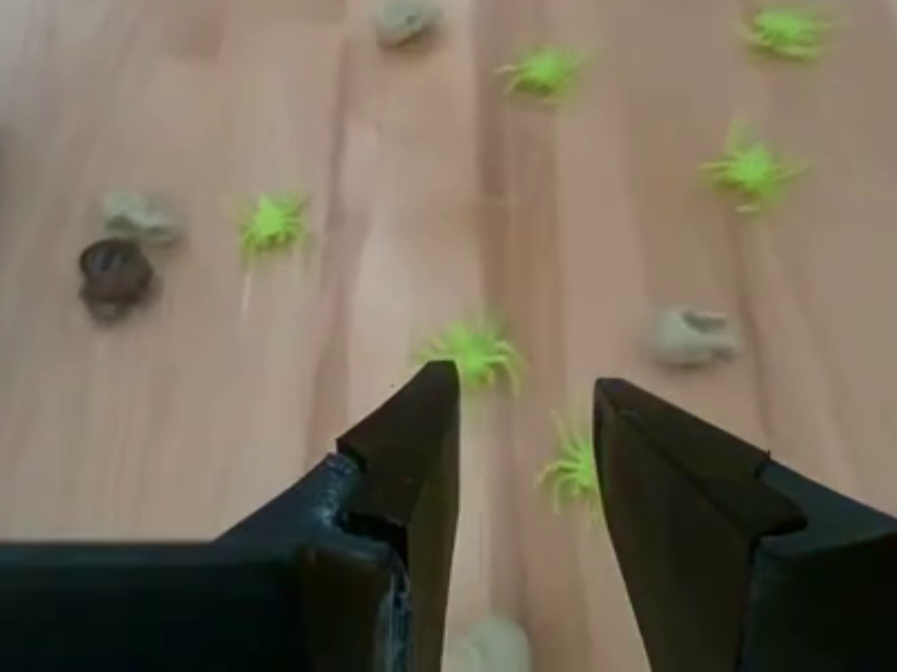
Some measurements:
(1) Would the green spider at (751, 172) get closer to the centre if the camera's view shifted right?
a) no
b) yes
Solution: b)
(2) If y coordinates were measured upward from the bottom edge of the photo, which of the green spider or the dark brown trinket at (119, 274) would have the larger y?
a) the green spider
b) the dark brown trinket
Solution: a)
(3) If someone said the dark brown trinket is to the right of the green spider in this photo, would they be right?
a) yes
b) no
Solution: b)
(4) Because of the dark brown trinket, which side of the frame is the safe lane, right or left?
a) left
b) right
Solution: b)
